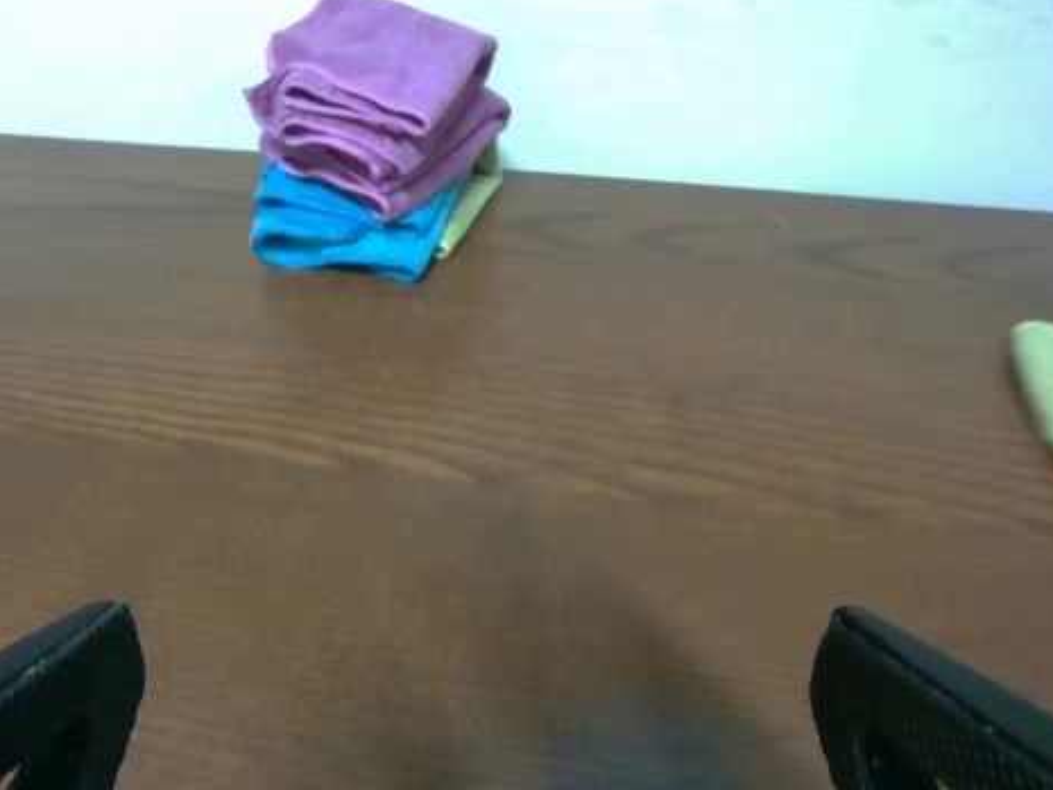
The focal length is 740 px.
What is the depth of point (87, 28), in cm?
59.0
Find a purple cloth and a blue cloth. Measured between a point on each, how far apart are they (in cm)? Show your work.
Purple cloth: at (379, 109), depth ≈ 40.4 cm
Blue cloth: at (318, 232), depth ≈ 45.2 cm
Difference in the image plane ≈ 7.2 cm
Depth difference = 45.2 - 40.4 = 4.8 cm
Straight-line distance = √(difference in the image plane² + depth difference²) = √(7.2² + 4.8²) = 8.7 cm
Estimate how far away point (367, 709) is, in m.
0.247
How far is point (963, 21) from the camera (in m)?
0.524
